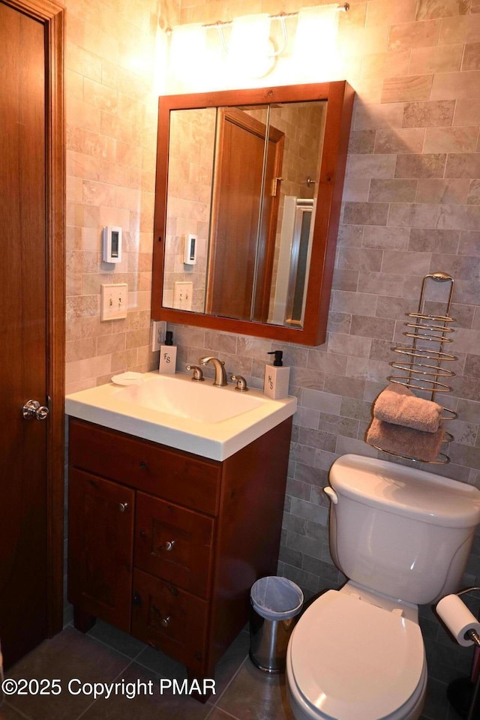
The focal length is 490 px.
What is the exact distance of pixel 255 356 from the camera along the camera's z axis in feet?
6.55

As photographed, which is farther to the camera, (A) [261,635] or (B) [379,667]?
(A) [261,635]

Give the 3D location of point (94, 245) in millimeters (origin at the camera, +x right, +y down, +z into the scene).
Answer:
(-510, -400, 1714)

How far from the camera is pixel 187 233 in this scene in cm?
201

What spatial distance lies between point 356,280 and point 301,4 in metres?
0.97

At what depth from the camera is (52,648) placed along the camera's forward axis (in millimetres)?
1791

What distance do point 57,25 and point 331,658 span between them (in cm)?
194

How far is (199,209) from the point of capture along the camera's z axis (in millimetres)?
1979

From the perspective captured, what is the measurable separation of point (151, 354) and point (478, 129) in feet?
4.75

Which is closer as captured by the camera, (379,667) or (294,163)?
(379,667)

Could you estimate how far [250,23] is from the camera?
1.78 m

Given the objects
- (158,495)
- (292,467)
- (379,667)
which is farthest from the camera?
(292,467)

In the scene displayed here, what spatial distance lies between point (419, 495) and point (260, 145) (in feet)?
4.40

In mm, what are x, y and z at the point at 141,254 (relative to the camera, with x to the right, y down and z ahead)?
(-396, -423, 1966)

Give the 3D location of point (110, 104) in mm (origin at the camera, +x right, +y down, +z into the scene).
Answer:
(-446, -880, 1688)

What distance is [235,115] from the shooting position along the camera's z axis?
1842 millimetres

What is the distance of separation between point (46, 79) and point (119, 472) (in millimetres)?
1234

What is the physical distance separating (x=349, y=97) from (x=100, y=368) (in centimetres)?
130

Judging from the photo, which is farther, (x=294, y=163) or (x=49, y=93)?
(x=294, y=163)

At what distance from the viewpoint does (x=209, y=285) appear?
2.00 meters

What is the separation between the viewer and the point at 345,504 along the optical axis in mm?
1625

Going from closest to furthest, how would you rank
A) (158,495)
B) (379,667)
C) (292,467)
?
(379,667) < (158,495) < (292,467)

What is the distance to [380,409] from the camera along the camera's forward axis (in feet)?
4.93
